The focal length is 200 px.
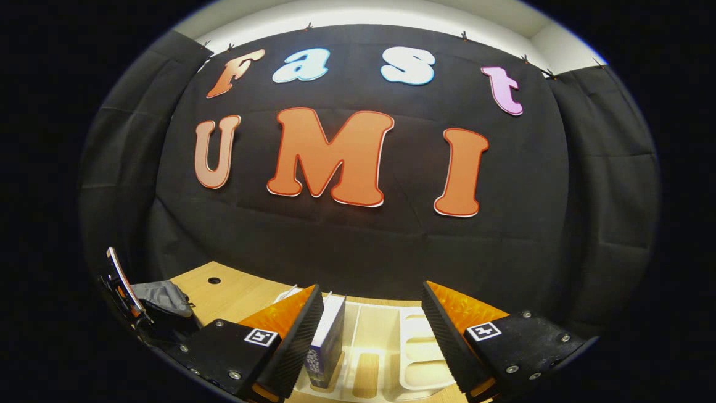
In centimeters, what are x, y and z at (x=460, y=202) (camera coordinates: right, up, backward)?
(31.8, -0.4, -55.6)

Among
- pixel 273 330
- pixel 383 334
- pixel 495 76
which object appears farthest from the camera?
pixel 495 76

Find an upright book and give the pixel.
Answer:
[327,342]

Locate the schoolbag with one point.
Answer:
(162, 296)

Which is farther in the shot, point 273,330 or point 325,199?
point 325,199

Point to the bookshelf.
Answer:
(411, 361)

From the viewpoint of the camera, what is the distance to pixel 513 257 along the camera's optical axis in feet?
1.860

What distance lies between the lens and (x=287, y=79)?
0.553 m

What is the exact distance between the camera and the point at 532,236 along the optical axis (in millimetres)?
545

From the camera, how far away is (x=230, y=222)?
0.649 meters

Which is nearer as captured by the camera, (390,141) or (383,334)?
(383,334)

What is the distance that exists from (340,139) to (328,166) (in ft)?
0.315

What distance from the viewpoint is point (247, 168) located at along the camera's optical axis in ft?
1.981

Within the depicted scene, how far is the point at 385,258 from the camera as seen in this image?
0.616 meters

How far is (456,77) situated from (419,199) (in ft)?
1.681

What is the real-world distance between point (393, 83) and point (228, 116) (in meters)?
0.618

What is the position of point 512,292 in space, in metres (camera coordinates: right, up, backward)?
(0.675, -0.458, -0.587)

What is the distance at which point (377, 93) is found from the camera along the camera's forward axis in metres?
0.531

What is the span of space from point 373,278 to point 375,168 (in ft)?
1.350

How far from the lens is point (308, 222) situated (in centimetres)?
61.9
